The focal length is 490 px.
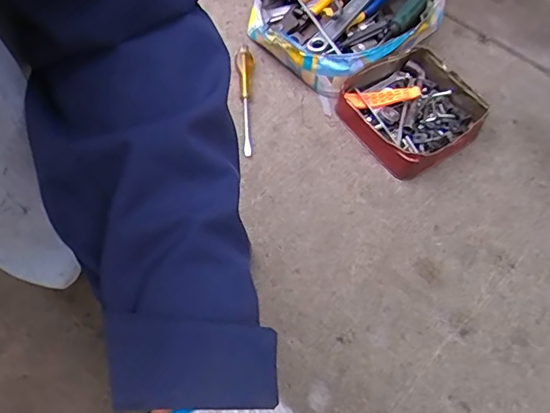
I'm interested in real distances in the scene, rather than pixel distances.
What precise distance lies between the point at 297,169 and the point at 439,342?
27.7 centimetres

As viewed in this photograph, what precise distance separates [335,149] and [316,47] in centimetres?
16.1

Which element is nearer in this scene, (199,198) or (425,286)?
(199,198)

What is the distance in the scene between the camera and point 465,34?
78.7 centimetres

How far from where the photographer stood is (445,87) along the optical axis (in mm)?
682

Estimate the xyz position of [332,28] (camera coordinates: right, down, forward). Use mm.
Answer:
(87, -269, 739)

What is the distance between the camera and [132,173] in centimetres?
21.7

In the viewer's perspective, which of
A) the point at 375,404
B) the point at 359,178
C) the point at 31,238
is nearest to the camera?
the point at 31,238

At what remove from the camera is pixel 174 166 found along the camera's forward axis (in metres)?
0.229

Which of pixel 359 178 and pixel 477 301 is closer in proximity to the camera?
pixel 477 301

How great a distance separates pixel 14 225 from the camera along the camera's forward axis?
0.361 meters

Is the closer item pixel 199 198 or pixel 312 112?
pixel 199 198

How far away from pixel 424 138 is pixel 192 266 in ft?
1.674

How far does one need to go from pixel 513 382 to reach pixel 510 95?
15.62 inches

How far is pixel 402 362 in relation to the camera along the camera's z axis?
20.70 inches

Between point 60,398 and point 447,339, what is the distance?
0.409m

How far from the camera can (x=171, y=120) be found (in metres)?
0.234

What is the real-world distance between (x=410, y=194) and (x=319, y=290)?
0.597 ft

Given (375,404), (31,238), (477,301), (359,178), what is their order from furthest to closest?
(359,178) > (477,301) > (375,404) > (31,238)

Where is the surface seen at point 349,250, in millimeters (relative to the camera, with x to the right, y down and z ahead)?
(91, 54, 593)

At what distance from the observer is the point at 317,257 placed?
23.26 inches

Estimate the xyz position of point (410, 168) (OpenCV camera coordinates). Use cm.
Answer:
(17.4, -4.8, 62.7)

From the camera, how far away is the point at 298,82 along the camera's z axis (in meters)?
0.736
